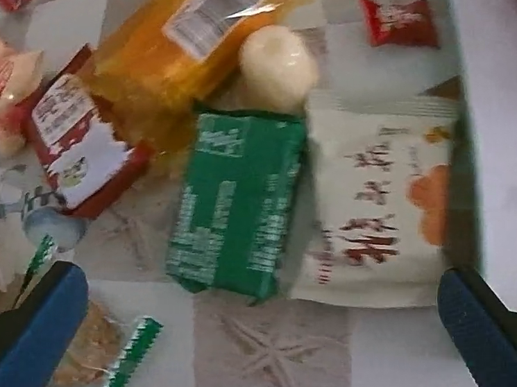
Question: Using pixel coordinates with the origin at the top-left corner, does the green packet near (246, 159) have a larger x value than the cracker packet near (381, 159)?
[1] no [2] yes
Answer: [1] no

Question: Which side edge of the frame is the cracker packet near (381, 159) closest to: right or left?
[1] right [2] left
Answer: [1] right

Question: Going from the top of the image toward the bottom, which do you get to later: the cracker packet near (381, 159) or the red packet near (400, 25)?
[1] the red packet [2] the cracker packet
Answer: [2] the cracker packet

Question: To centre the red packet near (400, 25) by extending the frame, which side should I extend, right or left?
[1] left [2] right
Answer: [2] right

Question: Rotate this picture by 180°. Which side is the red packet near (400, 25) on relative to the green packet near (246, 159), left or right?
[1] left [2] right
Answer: [1] left

